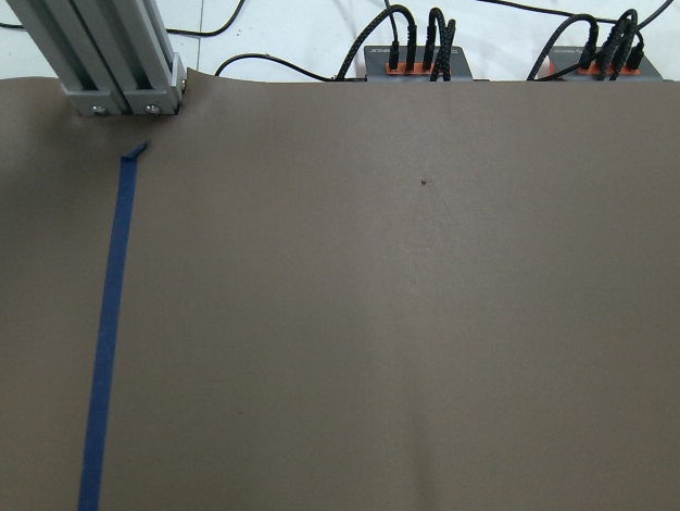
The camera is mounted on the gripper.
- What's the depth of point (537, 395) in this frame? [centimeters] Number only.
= 27.9
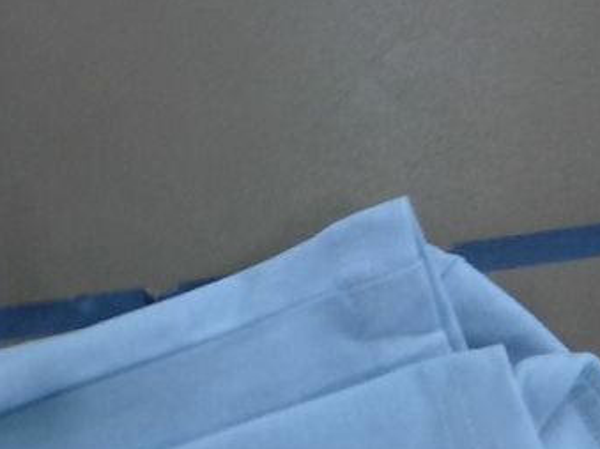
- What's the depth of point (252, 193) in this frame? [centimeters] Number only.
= 24.6
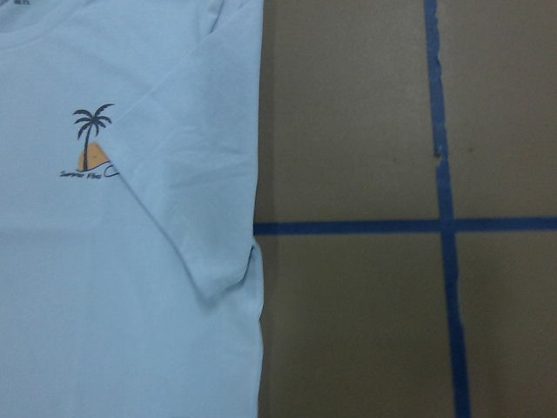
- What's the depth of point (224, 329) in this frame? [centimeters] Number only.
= 30.4
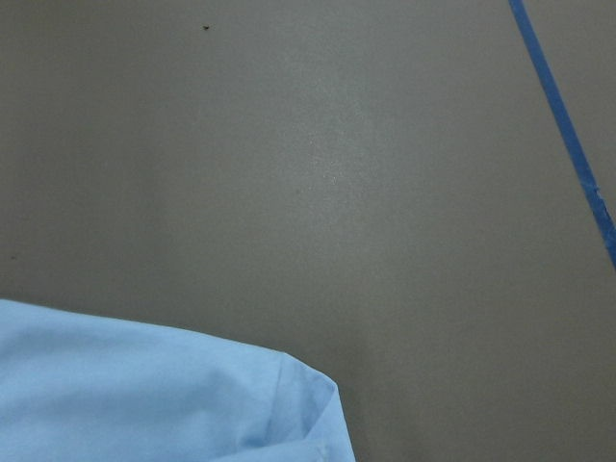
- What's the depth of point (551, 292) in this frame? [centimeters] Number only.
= 24.7
